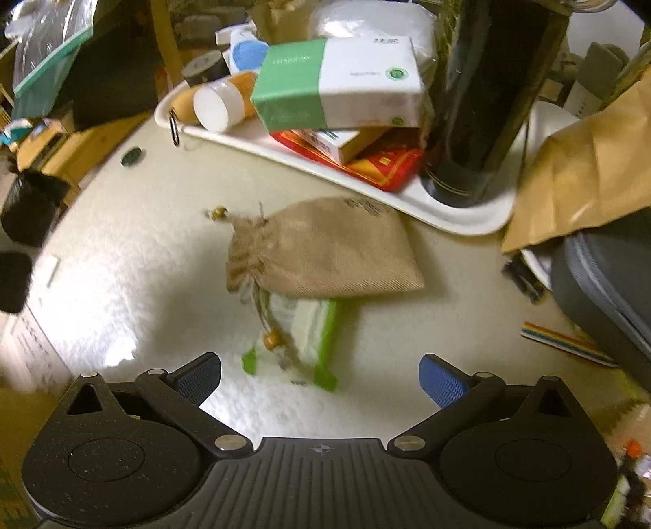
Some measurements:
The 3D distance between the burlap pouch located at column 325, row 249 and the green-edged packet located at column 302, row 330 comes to 0.06 m.
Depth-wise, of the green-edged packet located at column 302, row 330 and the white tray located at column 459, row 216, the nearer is the green-edged packet.
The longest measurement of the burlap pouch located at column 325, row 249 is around 0.13 m.
